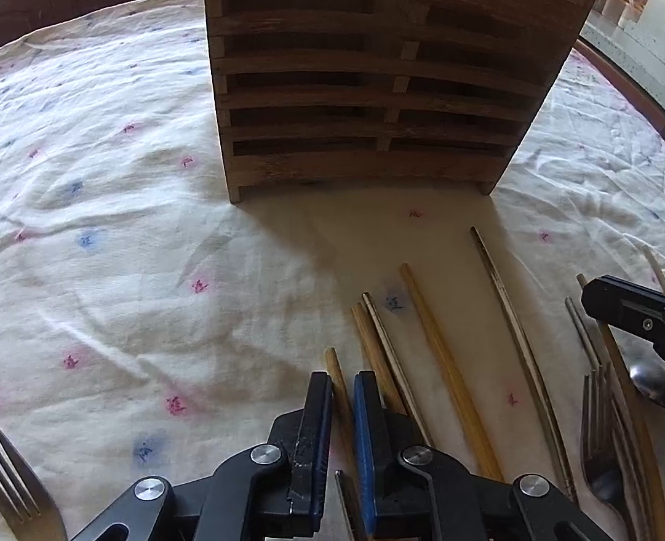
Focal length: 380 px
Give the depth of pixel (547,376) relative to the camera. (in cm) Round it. 14 cm
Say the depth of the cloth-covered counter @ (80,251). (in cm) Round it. 14 cm
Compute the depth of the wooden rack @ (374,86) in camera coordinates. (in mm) 132 mm
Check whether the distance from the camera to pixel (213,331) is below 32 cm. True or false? true
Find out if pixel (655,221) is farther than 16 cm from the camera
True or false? true
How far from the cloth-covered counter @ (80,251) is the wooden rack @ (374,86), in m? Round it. 0.14 m
